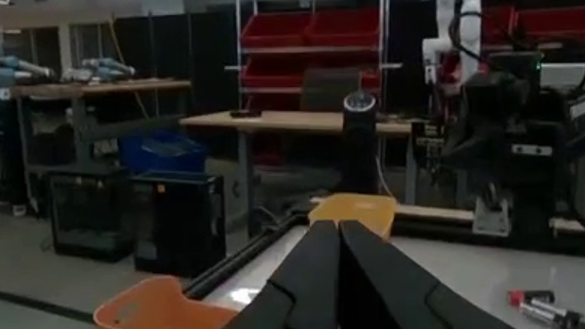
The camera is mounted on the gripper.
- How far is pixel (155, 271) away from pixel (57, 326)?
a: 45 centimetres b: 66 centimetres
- b
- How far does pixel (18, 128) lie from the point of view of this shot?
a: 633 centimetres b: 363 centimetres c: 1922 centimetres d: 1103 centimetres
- b
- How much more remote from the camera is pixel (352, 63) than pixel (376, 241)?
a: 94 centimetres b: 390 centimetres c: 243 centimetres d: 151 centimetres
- b
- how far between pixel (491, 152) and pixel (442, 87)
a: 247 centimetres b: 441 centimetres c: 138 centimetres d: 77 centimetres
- a
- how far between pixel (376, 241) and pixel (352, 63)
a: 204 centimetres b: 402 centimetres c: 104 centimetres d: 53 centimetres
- b
